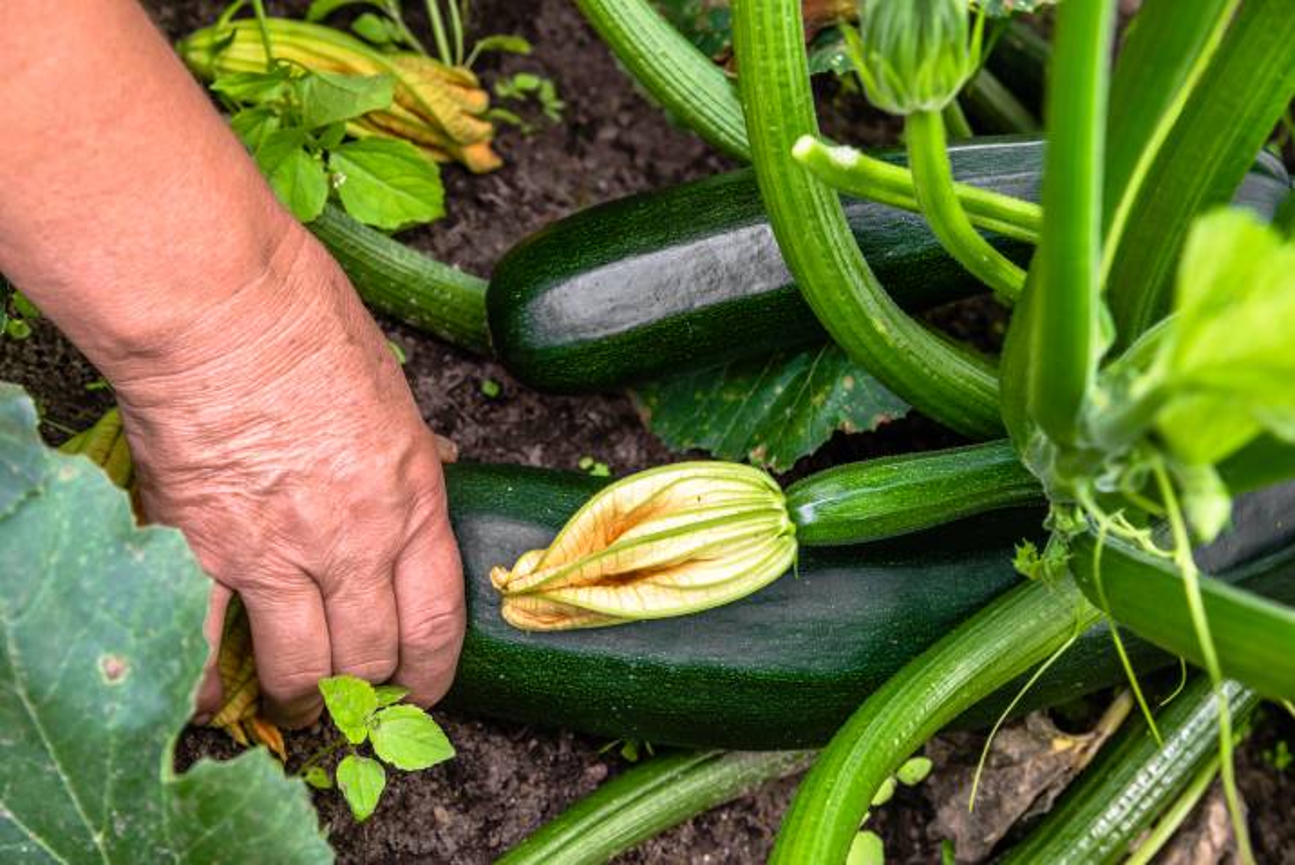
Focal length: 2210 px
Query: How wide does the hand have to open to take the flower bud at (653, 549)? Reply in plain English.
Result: Side to side, the width of the flower bud at (653, 549) is about 42 millimetres.
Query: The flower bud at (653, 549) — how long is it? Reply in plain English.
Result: At full length, the flower bud at (653, 549) measures close to 86 millimetres.
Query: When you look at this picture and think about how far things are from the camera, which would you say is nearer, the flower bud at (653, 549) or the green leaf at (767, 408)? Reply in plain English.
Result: In this photo, of the flower bud at (653, 549) and the green leaf at (767, 408), the one closer to the camera is the flower bud.
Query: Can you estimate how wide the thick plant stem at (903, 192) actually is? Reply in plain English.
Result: The real-world width of the thick plant stem at (903, 192) is close to 9 millimetres.
